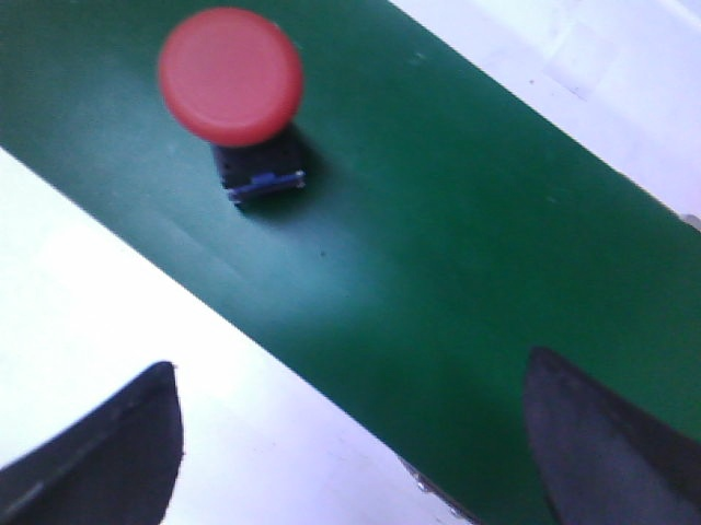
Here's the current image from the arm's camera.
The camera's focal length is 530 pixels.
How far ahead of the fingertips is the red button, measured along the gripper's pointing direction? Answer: 48 millimeters
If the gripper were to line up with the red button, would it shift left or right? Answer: left
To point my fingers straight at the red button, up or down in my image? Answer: up
